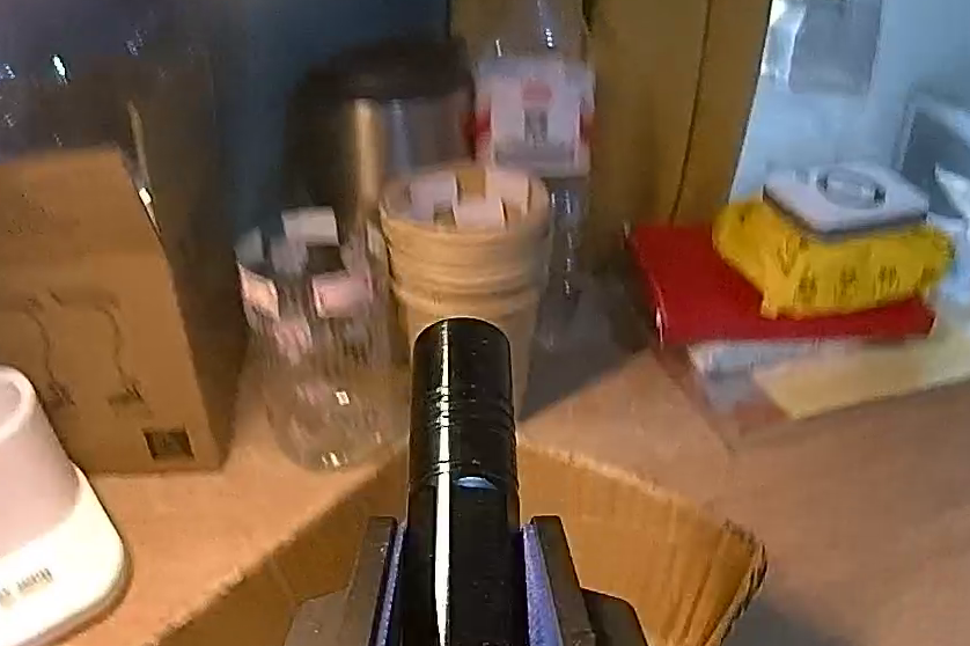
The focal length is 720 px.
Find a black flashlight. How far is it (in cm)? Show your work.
Position in the image: (461, 550)
Edges: (402, 546), (521, 544)
Apparent size = √((521 − 402)² + (546 − 544)²) = 119 px
True size ≈ 2.0 cm
Distance = focal length × true size / apparent size = 720 × 2.0 / 119 = 12.1 cm
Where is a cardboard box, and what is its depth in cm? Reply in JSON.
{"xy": [43, 268], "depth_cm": 25.2}
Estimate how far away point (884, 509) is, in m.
0.290
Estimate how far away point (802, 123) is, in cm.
196.1
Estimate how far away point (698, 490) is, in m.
0.312
